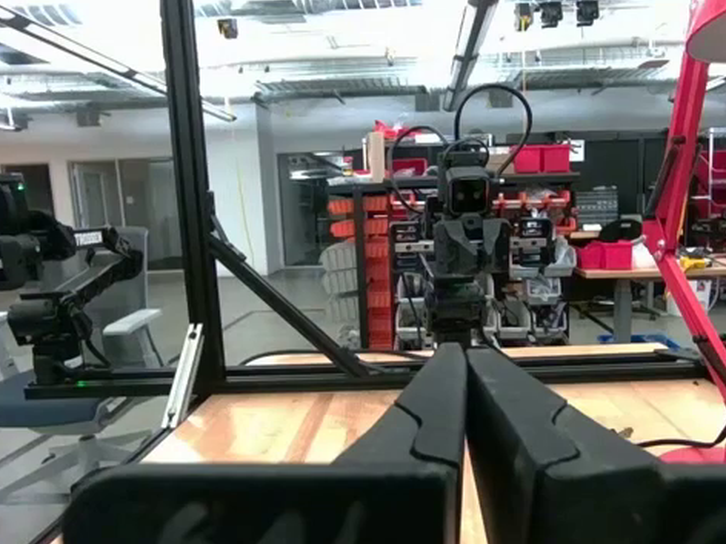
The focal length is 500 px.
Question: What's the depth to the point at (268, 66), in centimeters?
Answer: 491.2

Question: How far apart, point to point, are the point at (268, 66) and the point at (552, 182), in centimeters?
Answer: 364.0

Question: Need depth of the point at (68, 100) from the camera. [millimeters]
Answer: 5239

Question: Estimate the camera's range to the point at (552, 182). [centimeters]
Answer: 213.7

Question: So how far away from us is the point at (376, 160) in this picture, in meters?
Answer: 2.788

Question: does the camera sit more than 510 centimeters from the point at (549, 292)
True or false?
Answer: false

